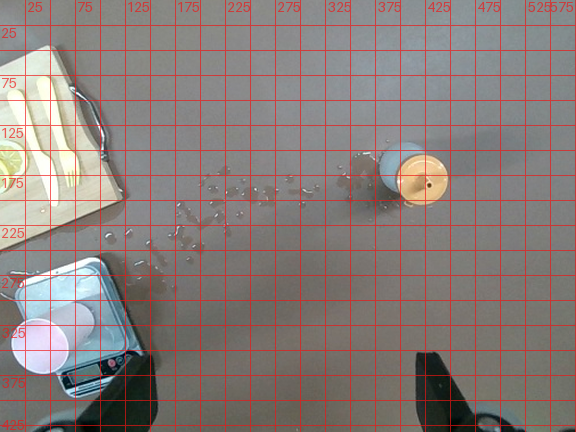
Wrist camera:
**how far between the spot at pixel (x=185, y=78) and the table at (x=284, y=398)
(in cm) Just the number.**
50.8

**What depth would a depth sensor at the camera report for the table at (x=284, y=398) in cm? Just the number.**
70.3

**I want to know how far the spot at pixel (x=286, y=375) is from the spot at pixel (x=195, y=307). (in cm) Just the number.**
17.7

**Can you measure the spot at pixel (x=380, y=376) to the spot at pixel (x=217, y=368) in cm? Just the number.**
25.4

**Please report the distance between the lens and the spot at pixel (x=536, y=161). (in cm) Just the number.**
57.9

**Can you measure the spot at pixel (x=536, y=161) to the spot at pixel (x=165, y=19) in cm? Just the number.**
55.0

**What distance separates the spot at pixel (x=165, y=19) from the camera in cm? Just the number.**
61.6

